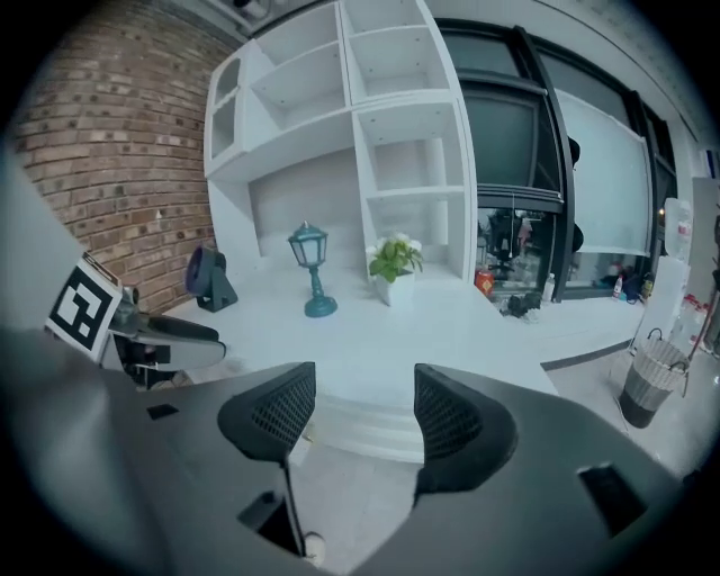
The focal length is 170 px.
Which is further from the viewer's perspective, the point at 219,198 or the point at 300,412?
the point at 219,198

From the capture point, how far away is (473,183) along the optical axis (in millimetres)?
343

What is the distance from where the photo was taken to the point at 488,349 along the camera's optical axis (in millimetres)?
200

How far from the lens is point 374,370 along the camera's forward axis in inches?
7.88

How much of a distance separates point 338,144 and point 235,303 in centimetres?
67.6

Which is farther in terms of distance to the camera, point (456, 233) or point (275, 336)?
point (456, 233)

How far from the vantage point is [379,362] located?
0.212m

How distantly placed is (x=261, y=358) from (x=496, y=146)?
1.560m

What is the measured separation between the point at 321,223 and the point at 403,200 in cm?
44.6

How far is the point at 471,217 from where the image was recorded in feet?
1.230

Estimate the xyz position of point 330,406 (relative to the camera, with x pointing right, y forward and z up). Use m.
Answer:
(-0.035, 0.160, -0.136)

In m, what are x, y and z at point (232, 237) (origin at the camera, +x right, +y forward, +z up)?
(-0.642, 0.706, 0.218)

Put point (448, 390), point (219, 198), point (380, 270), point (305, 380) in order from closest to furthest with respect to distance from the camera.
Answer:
1. point (448, 390)
2. point (305, 380)
3. point (380, 270)
4. point (219, 198)

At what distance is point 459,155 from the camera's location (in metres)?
0.338

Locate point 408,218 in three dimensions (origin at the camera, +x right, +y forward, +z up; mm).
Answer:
(204, 708, 278)

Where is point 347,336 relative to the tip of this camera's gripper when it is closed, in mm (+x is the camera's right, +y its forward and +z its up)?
(-19, 167, -38)

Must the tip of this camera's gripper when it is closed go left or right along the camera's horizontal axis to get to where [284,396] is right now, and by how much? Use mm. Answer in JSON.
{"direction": "left", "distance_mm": 29}

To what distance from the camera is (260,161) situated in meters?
0.558

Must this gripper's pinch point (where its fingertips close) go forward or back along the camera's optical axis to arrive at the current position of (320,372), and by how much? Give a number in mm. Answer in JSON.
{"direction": "forward", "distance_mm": 95}

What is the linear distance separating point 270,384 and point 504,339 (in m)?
0.302

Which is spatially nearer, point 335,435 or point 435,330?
point 335,435

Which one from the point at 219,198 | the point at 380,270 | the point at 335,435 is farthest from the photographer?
the point at 219,198

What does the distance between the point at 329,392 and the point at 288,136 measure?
688 mm

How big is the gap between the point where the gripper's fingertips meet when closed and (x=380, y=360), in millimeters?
126

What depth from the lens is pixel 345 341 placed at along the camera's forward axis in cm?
26.2

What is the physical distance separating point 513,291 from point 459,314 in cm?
115.6

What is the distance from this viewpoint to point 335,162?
0.692 meters
